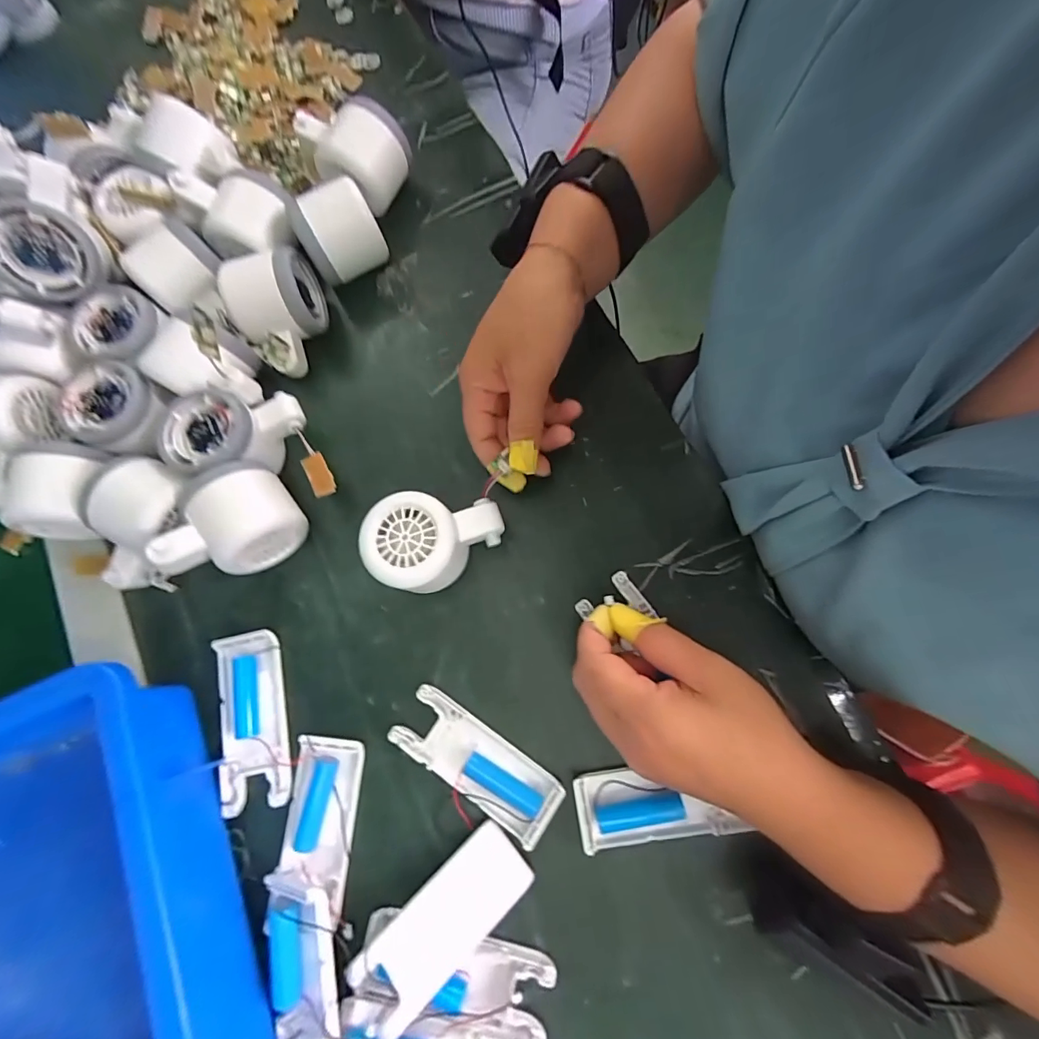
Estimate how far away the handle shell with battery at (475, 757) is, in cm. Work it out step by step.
Edge pixels: (416, 695), (557, 809)
Physical size: about 11.1 cm
Size in pixels = sqrt((557 - 416)^2 + (809 - 695)^2) = 181 px
Focal length: about 450 px
Depth = focal length * physical size / size in pixels = 450 * 11.1 / 181 = 27.6 cm
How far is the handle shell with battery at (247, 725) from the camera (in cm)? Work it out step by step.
Edge pixels: (258, 630), (272, 808)
Physical size: about 11.4 cm
Size in pixels = sqrt((272 - 258)^2 + (808 - 630)^2) = 179 px
Depth = focal length * physical size / size in pixels = 450 * 11.4 / 179 = 28.7 cm
